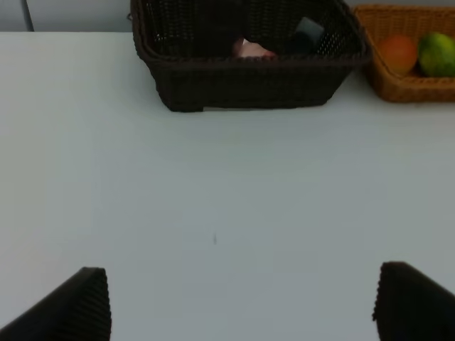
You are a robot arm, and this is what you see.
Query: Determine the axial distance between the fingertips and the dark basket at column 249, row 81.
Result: Something like 43.1 centimeters.
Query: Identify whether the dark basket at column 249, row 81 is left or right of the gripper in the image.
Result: Right, I think.
